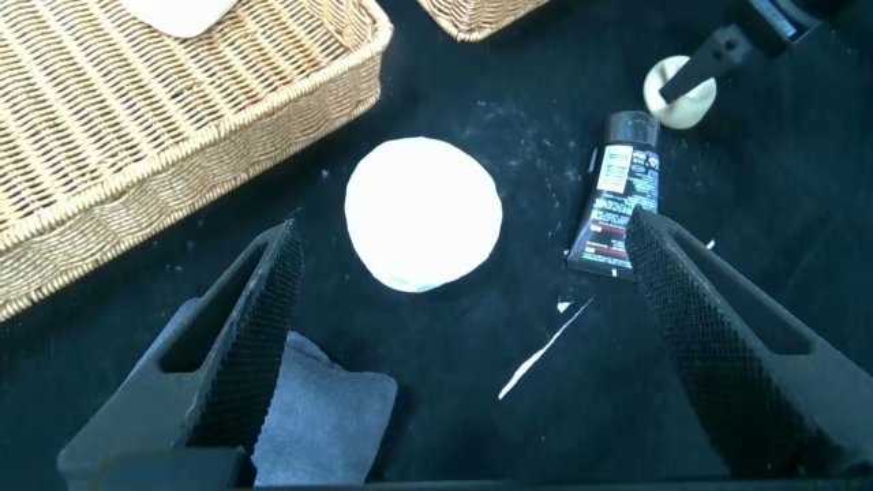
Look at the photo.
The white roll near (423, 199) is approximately 104 mm in width.
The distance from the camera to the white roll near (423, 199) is 290 mm.
